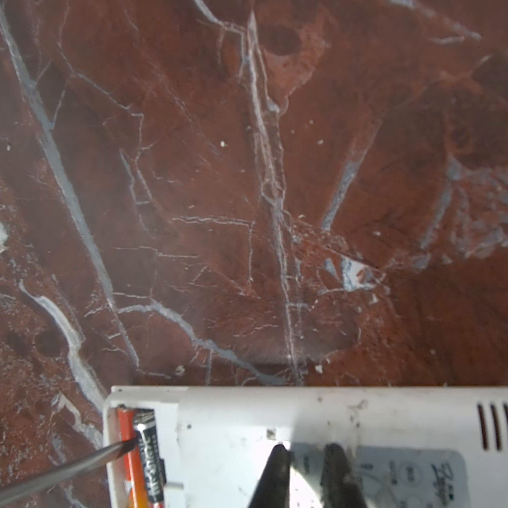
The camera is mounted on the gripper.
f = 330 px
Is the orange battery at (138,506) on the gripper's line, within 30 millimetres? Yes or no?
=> no
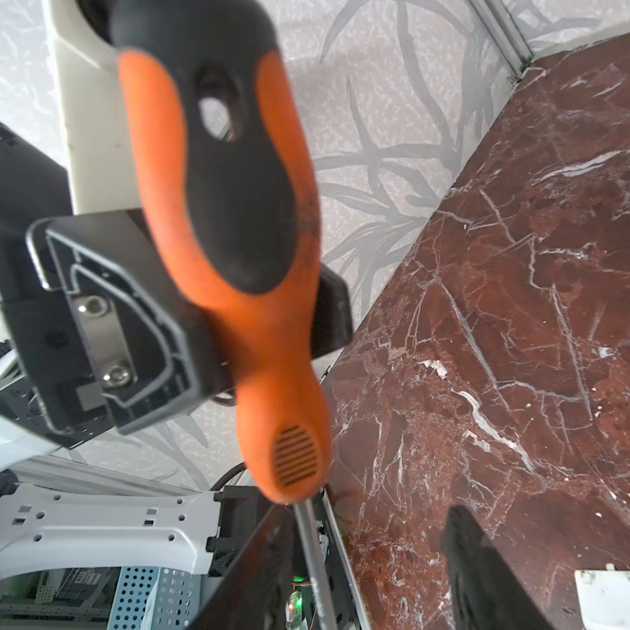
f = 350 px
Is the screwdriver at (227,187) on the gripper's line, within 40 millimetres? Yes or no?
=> no
